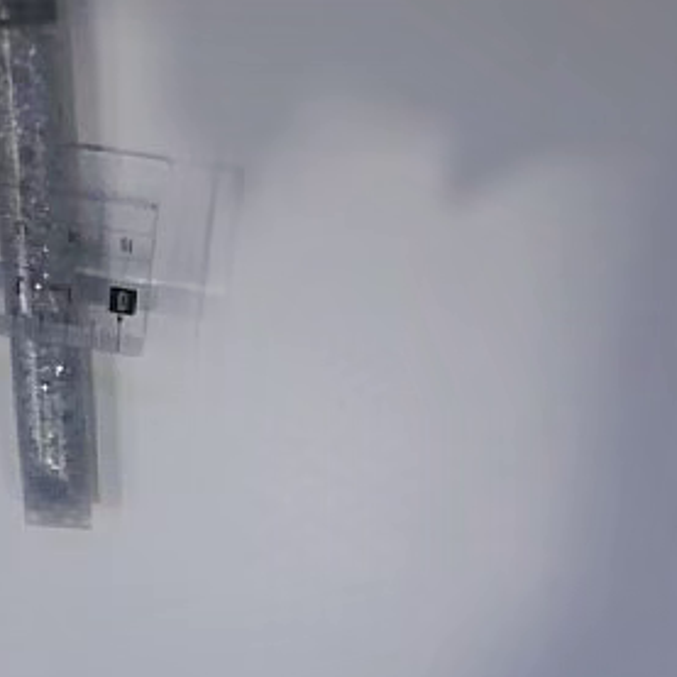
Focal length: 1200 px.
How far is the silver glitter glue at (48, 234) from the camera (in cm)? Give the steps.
Actual size ≈ 1.5 cm
Edges: (1, 239), (79, 232)
Size in pixels = √((79 − 1)² + (239 − 232)²) = 78 px
Depth = focal length × actual size / size in pixels = 1200 × 1.5 / 78 = 23.1 cm
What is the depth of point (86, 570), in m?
0.262
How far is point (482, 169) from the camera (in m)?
0.224
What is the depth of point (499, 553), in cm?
25.0
